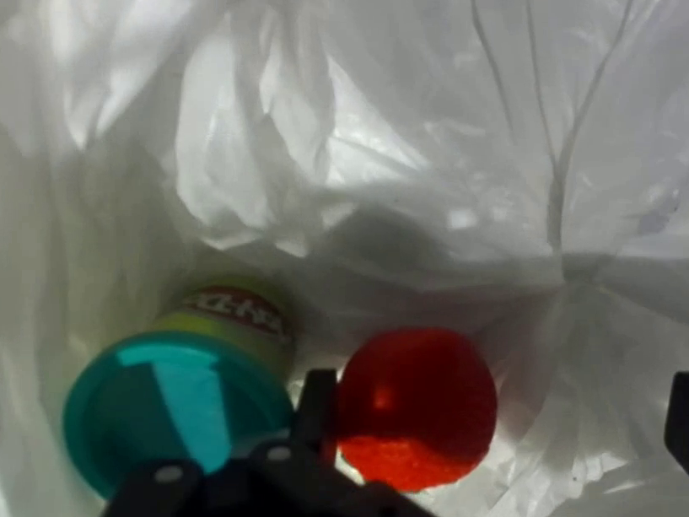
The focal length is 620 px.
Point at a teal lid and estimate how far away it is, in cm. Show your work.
Position in the image: (174, 397)
Edges: (64, 430), (275, 379)
Apparent size = sqrt((275 - 64)^2 + (430 - 379)^2) = 217 px
Real size: about 5.0 cm
Depth = focal length * real size / apparent size = 620 * 5.0 / 217 = 14.3 cm
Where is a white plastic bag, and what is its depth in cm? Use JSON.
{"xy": [594, 180], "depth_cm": 15.8}
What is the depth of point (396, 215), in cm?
15.8
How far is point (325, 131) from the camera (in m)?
0.151
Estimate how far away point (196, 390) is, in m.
0.138
